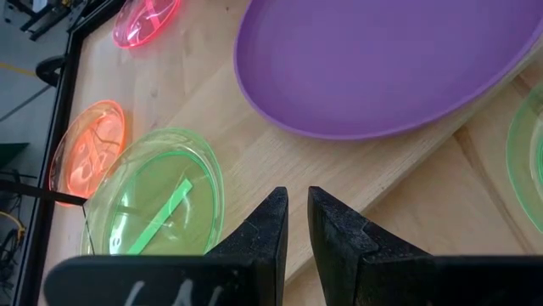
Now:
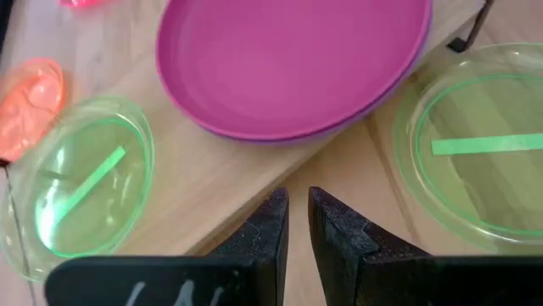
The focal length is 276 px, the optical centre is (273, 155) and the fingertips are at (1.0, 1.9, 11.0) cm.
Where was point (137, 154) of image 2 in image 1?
[204, 185]
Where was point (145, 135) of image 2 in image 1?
[210, 165]
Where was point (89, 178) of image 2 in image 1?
[159, 213]
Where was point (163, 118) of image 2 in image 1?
[228, 145]
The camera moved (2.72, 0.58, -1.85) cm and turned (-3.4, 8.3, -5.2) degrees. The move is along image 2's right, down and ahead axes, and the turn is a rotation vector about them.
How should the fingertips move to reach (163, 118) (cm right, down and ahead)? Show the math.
In image 1: (228, 145)
Lens distortion: small
With the camera's turn undone = (228, 145) rotated by (3.4, -8.3, 5.2) degrees = (187, 122)
Parallax in x = 187 - 163 = 24 px
Pixels from centre = 187 - 273 = -86 px
Depth = (focal length · move right - pixels from centre · move ahead) / parallax = (276 · 2.72 - (-86) · (-1.85)) / 24 = (750.72 - 159.1) / 24 = 591.62 / 24 = 24.7 cm
Right of the camera = (x - centre x) · depth / focal length = (163 - 273) · 24.7 / 276 = -9.8 cm
Down from the camera = (y - centre y) · depth / focal length = (118 - 155) · 24.7 / 276 = -3.3 cm
From the fingertips = (right, down, depth) - fingertips = (-9.8, -3.3, 24.7) - (1.0, 1.9, 11.0) = (-10.8, -5.2, 13.7) cm
Is that point where the fingertips would close? no
